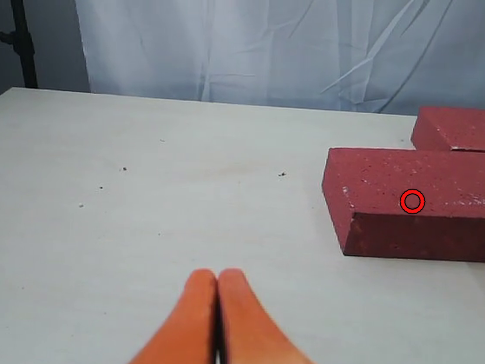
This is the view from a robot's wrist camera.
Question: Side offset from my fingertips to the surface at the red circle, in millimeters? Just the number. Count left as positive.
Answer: -174

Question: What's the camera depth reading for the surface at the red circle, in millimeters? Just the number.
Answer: 377

